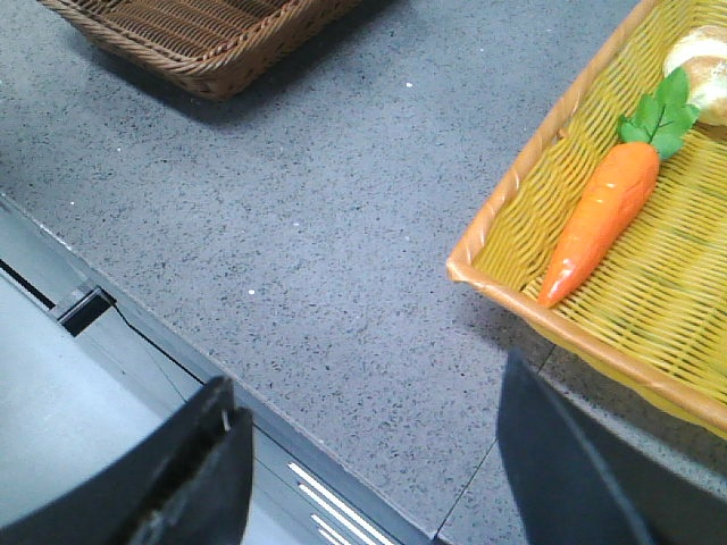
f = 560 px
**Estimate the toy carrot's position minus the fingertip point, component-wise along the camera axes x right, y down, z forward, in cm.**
(16.5, -8.1, 24.5)

